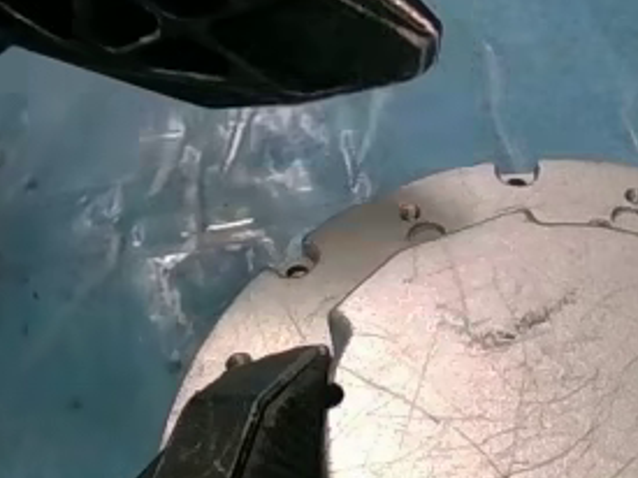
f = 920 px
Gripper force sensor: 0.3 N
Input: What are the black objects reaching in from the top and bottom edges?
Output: Probably the gripper's fingers
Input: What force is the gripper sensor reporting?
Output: The gripper force sensor reports 0.3 N.
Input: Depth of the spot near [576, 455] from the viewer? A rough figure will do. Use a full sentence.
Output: Judging by eye, the spot near [576, 455] is 3 inches from the camera.
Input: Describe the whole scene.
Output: A round, silvery metal part with notches and small holes around its rim lies on a blue surface. Shiny, wrinkled clear material, which looks like plastic, covers some of the blue area. Two black gripper fingers reach in, with the lower one overlapping the metal part.
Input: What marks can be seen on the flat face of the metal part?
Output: It has many thin scratches and a dark scuff mark.
